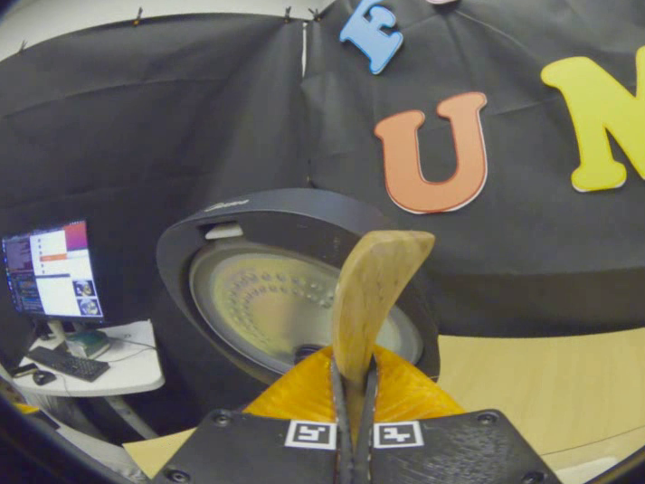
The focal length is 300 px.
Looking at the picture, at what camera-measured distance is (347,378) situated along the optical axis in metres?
0.111

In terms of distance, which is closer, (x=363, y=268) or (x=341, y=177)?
(x=363, y=268)

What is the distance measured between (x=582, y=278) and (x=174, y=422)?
143.3 cm

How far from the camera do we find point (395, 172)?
775mm

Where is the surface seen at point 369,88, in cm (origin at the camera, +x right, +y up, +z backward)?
(14.0, 55.9, -82.7)

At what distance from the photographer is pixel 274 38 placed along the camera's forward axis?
3.265ft

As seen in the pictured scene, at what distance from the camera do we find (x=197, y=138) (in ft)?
2.949

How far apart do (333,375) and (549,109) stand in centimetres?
65.4

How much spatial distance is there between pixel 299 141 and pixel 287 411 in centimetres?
107.5

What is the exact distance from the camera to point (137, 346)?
0.774 meters

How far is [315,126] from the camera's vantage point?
0.995 meters

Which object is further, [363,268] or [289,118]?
[289,118]

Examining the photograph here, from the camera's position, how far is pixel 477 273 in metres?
0.614

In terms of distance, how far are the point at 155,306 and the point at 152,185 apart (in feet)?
1.613

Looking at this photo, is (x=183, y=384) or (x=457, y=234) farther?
(x=183, y=384)

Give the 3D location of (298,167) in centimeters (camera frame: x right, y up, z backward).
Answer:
(-8.6, 30.2, -103.6)

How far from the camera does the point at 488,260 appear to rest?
58.7cm

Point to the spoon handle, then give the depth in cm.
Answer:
(368, 295), 10.6 cm
